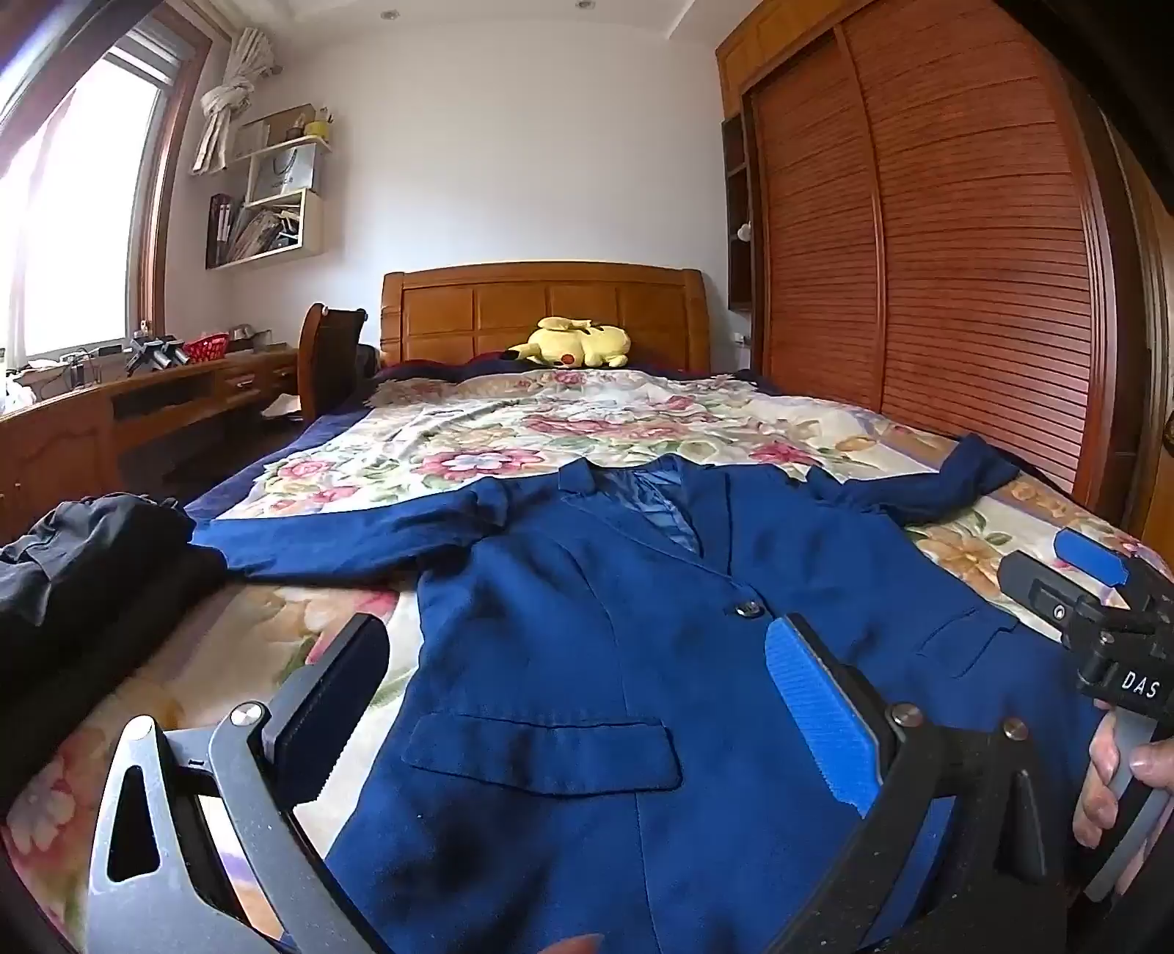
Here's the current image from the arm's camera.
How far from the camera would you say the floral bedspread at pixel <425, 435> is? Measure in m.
Around 0.915m.
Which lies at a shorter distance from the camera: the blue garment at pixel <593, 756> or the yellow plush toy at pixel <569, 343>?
The blue garment.
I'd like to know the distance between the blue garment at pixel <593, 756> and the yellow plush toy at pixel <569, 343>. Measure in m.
Around 1.618m.
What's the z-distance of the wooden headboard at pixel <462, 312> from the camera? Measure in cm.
Around 176.4cm.
